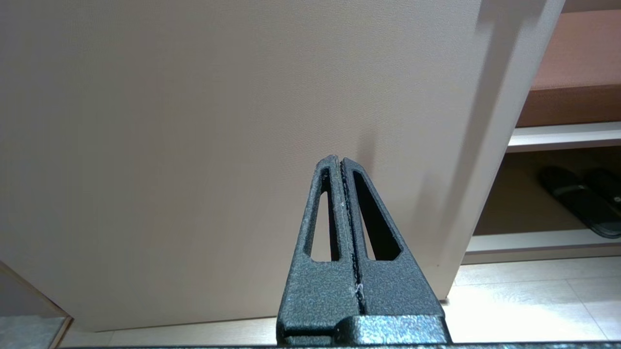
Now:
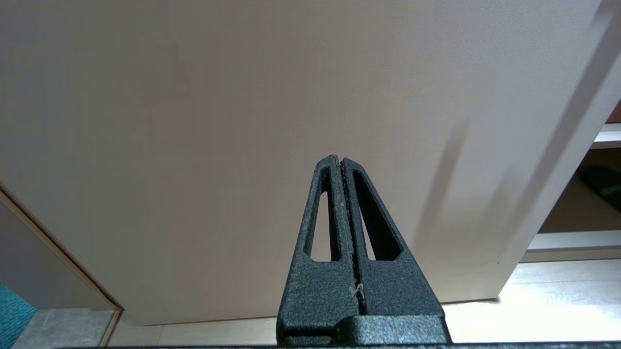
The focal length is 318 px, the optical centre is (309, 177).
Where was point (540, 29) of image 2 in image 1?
[428, 36]
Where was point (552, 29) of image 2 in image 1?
[439, 36]
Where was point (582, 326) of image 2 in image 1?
[525, 326]
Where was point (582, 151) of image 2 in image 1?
[498, 155]
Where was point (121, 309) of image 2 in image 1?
[70, 317]
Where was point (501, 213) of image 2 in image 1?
[430, 215]
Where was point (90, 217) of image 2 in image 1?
[16, 224]
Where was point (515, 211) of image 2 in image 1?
[444, 213]
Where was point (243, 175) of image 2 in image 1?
[163, 182]
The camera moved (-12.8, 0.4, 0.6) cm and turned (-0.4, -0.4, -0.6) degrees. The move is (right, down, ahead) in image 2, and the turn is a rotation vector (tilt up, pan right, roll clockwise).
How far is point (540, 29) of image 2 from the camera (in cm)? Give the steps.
Same point in image 1: (428, 36)
Lens distortion: small
With the camera's turn undone = (428, 36) rotated by (0.4, 0.4, 0.6) degrees = (432, 34)
Shift in x = 432 − 540 = -108 px
Pixels from centre = 432 − 309 = 123 px
Depth = (focal length × move right − pixels from centre × move ahead) ÷ shift = (318 × (-12.8) − 123 × 0.6) ÷ (-108) = (-4070.4 − 73.8) ÷ (-108) = -4144.2 ÷ (-108) = 38.4 cm
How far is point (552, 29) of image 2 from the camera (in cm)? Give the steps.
Same point in image 1: (439, 36)
Lens distortion: small
With the camera's turn undone = (439, 36) rotated by (0.4, 0.4, 0.6) degrees = (444, 34)
Shift in x = 444 − 552 = -108 px
Pixels from centre = 444 − 309 = 135 px
Depth = (focal length × move right − pixels from centre × move ahead) ÷ shift = (318 × (-12.8) − 135 × 0.6) ÷ (-108) = (-4070.4 − 81) ÷ (-108) = -4151.4 ÷ (-108) = 38.4 cm
